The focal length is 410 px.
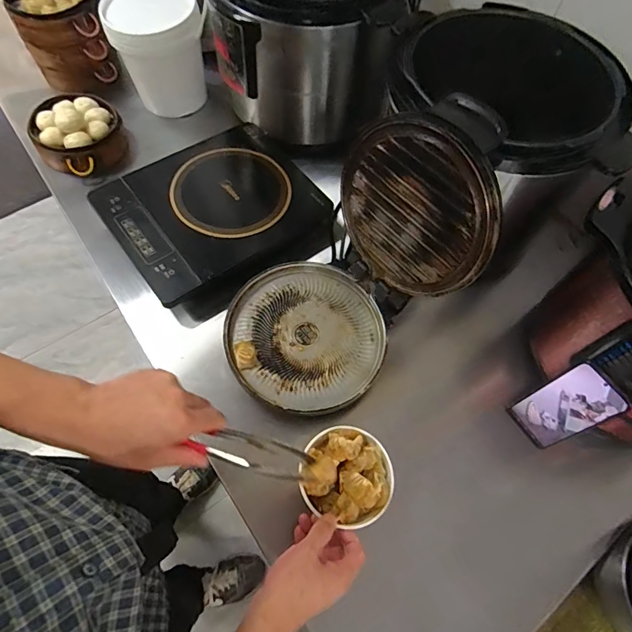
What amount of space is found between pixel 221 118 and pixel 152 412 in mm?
800

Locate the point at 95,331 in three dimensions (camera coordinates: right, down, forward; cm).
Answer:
(-82.1, 5.7, 154.0)

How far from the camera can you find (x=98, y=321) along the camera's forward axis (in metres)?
1.532

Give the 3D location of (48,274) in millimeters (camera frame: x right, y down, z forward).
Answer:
(-1079, -166, 1667)

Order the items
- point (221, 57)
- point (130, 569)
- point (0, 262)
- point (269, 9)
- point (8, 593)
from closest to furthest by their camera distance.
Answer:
point (8, 593), point (130, 569), point (269, 9), point (221, 57), point (0, 262)

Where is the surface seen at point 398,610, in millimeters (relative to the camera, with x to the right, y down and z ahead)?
(116, 414, 582)

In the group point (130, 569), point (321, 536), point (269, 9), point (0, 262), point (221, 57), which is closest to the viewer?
point (130, 569)

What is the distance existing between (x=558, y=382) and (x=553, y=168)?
28.3 centimetres

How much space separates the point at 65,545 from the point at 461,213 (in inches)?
20.12

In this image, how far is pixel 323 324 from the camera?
66.4 centimetres

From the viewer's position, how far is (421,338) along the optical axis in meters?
1.044

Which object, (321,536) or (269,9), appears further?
(269,9)

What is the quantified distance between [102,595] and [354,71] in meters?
0.790

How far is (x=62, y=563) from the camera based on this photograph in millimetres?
283

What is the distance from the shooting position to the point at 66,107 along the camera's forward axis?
0.809 meters

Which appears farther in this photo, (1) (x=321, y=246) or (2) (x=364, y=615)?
(1) (x=321, y=246)

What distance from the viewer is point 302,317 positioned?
66.2 centimetres

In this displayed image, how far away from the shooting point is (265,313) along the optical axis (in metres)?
0.667

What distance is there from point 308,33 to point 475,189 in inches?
15.65

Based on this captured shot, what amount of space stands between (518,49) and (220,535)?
4.495 feet

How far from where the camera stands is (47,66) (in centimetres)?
87.2

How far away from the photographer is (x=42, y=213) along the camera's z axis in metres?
1.728

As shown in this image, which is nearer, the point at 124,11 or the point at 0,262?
the point at 124,11
